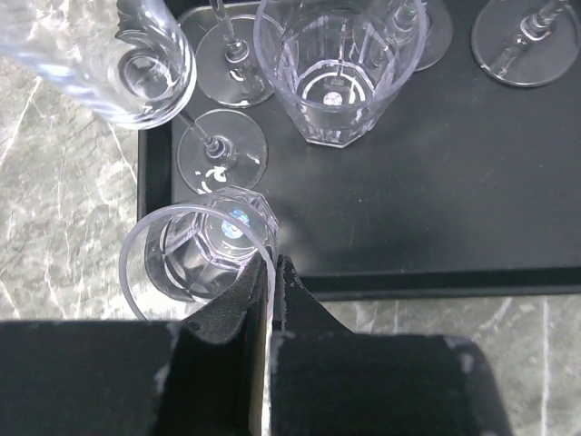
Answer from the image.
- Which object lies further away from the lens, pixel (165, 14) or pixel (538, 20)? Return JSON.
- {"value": "pixel (538, 20)"}
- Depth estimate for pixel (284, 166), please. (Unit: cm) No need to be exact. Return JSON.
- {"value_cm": 26}
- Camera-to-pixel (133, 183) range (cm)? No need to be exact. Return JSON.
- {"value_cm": 27}
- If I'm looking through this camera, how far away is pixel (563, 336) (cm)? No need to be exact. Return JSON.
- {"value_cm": 23}
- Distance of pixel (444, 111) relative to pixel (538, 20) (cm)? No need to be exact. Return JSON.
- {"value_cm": 9}
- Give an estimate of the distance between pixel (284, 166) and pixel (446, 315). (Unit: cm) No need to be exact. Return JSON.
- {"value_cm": 15}
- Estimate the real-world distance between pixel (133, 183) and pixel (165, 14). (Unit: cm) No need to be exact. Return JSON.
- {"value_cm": 16}
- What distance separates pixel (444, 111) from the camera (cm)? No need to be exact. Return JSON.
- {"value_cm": 25}
